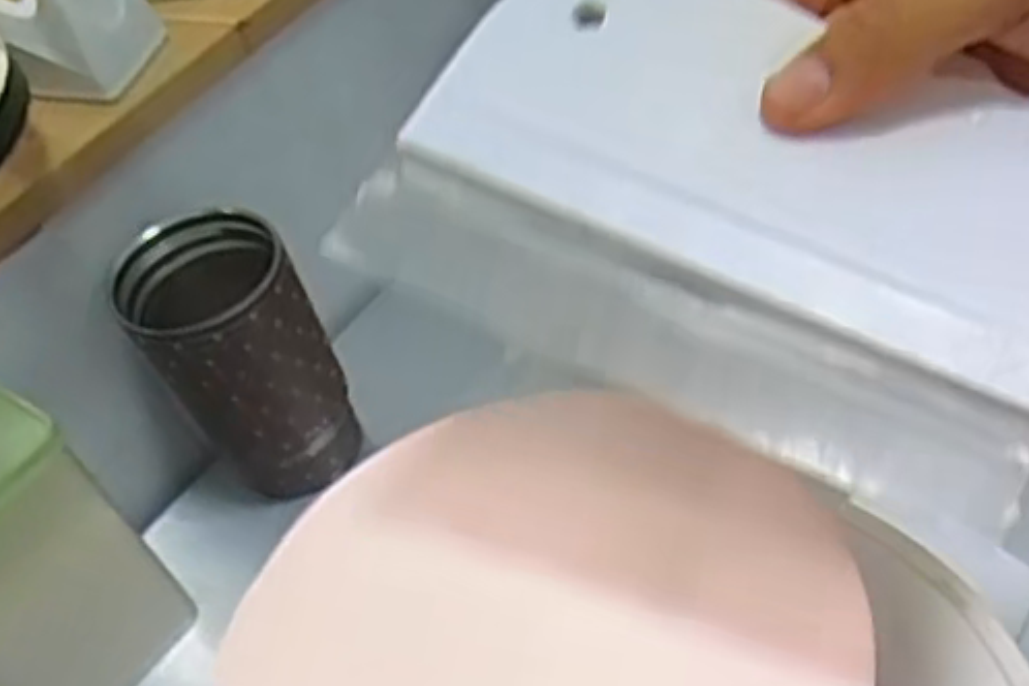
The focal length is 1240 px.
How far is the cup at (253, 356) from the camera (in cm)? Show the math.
Opposite edges: (168, 222), (307, 499)
True size ≈ 16.0 cm
Size in the image = sqrt((307 - 168)^2 + (499 - 222)^2) = 310 px
Depth = focal length * true size / size in the image = 1240 * 16.0 / 310 = 64.0 cm
